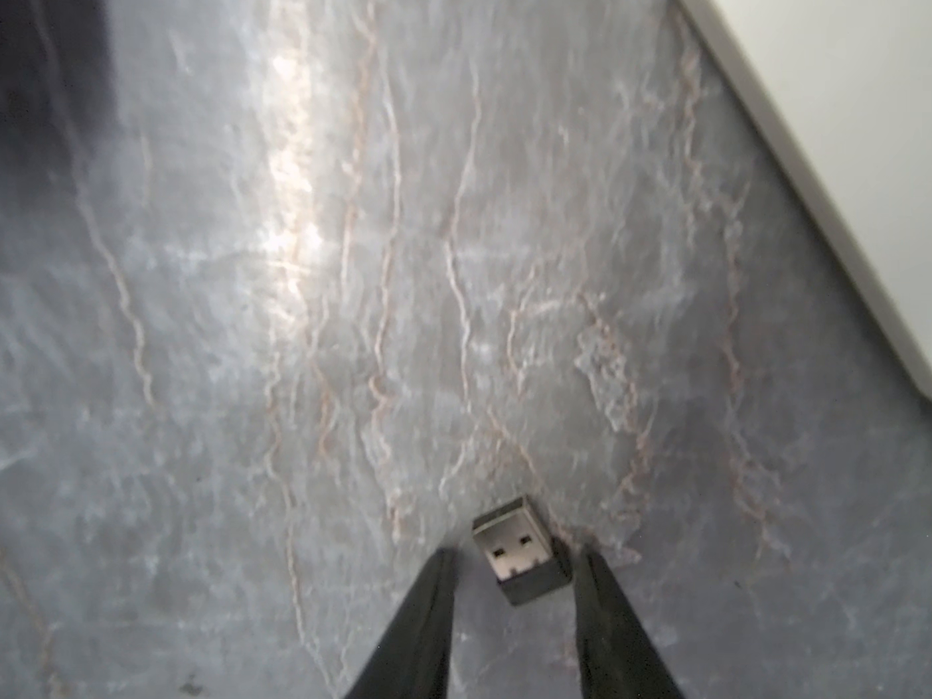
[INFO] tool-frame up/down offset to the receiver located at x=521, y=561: Up 8mm
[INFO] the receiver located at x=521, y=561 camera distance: 91mm
